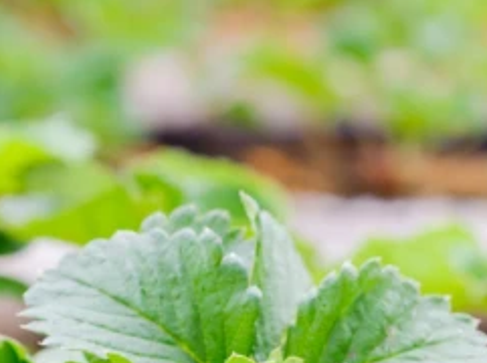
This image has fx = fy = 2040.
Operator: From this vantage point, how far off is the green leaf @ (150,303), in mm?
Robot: About 580 millimetres.
